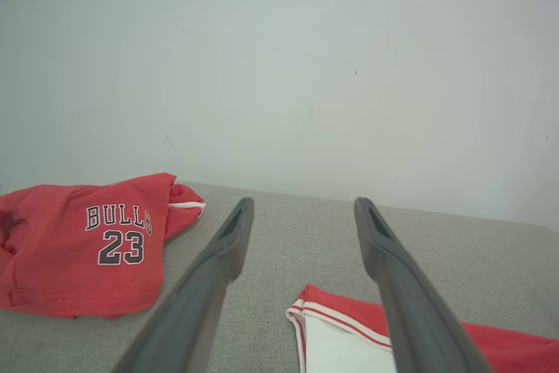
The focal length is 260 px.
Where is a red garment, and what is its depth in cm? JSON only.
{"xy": [70, 239], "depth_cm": 20.7}
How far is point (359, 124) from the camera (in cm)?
60.0
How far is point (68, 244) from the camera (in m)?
0.204
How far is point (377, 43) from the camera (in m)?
0.528
